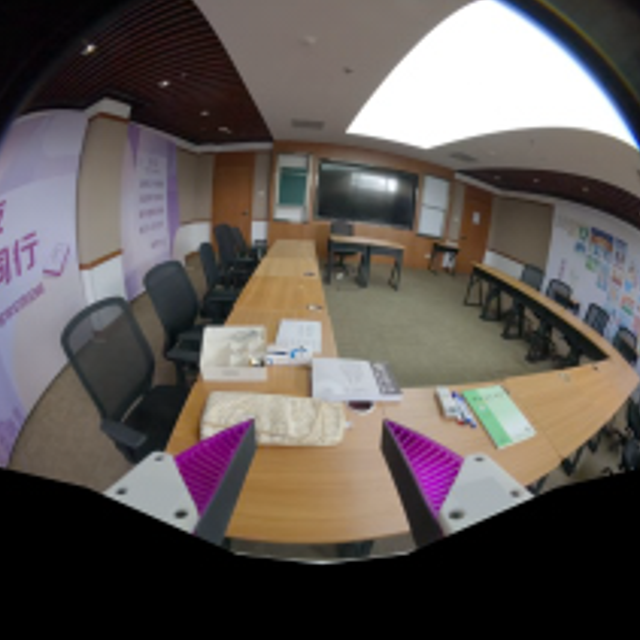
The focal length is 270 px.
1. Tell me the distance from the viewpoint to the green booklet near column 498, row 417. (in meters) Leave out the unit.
0.701
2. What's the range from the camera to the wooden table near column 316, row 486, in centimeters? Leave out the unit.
50.4
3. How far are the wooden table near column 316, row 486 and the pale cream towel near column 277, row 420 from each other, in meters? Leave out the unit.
0.205
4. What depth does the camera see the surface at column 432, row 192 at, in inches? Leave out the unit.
209.7
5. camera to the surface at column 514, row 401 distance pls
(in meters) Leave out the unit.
0.770
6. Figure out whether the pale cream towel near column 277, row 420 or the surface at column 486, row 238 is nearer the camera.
pale cream towel near column 277, row 420
